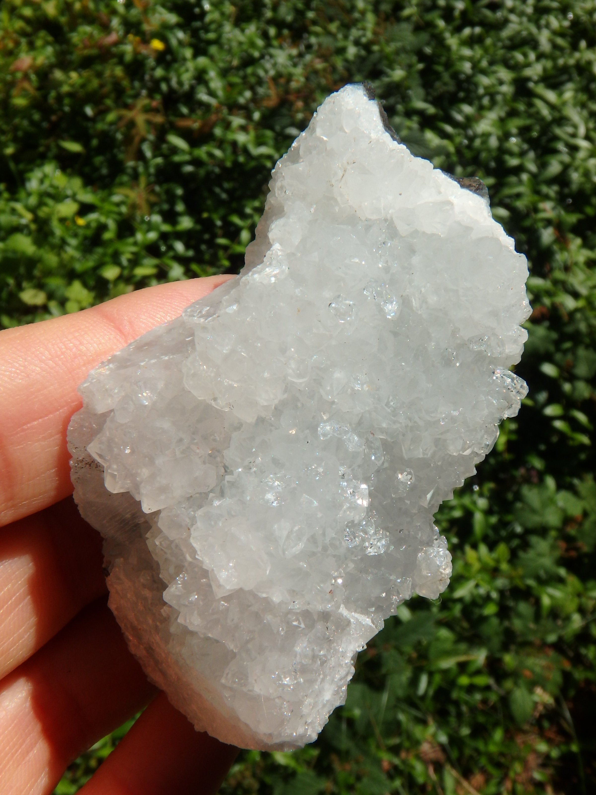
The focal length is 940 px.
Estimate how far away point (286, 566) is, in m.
0.112
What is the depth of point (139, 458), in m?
0.114
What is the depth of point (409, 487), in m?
0.120
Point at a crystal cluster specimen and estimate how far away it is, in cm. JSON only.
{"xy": [303, 428], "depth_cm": 11.6}
